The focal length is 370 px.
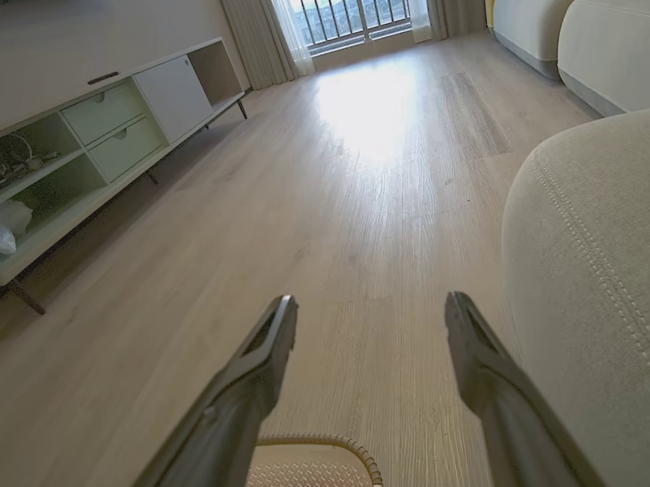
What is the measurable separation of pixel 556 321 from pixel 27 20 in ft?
6.759

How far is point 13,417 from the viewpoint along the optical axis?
2.839 feet

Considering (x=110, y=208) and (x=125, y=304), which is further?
(x=110, y=208)

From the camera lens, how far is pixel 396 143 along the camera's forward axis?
55.52 inches

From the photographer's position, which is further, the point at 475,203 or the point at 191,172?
the point at 191,172

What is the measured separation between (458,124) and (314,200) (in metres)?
0.653

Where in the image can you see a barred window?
(353,7)

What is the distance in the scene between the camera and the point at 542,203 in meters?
0.355

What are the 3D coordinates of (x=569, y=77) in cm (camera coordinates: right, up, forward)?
(82.9, 56.7, 116.5)

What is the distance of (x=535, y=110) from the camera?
1.270 metres

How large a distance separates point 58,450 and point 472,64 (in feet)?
7.576

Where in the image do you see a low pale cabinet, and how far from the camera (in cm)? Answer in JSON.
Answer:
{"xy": [75, 149], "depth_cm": 135.5}

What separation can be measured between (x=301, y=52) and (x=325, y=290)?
286.7 cm

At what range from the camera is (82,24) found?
1.771 metres

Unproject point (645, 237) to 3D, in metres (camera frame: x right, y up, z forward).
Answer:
(0.221, 0.004, 0.230)

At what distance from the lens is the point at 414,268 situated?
2.639 ft

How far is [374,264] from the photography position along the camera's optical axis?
86.4 centimetres

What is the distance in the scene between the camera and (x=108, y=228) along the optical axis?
1633 millimetres

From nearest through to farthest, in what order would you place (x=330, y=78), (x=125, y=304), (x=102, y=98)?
(x=125, y=304), (x=102, y=98), (x=330, y=78)
